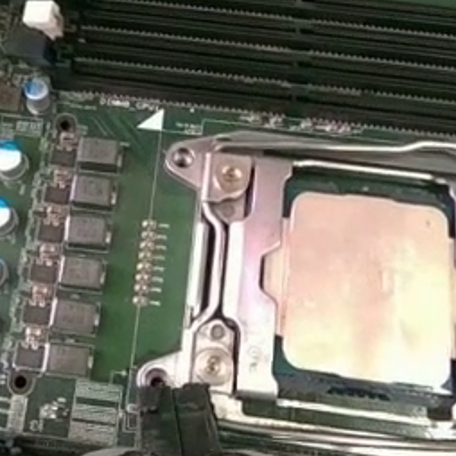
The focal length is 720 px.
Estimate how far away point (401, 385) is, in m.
0.161
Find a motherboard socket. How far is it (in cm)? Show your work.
Pixel: (367, 304)
Edge pixels: (354, 447), (392, 144)
Span in the image = sqrt((392 - 354)^2 + (447 - 144)^2) = 305 px
Real span ≈ 7.4 cm
Depth = focal length * real span / span in the image = 720 * 7.4 / 305 = 17.5 cm
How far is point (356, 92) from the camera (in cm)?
19.3
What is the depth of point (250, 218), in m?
0.176
